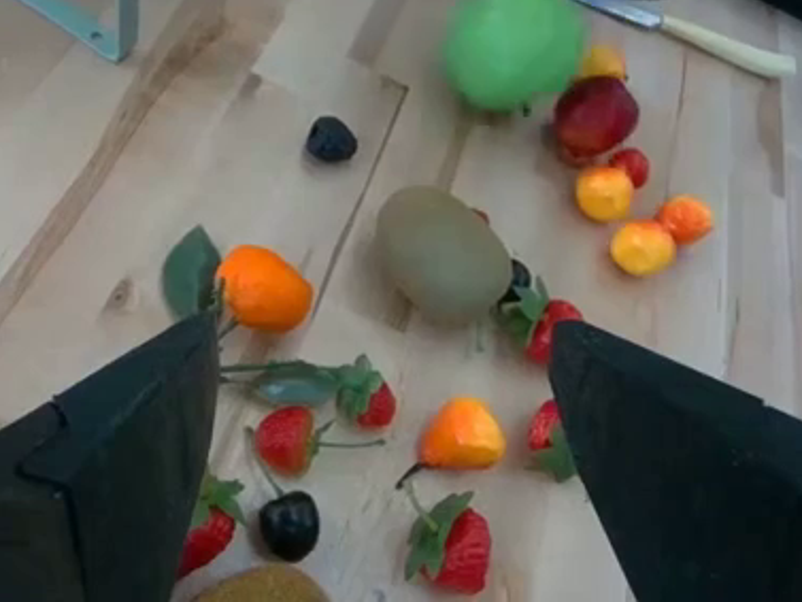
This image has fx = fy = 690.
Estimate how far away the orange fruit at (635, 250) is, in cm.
36.3
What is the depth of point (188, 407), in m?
0.089
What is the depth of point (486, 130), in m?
0.418
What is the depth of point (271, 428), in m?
0.284
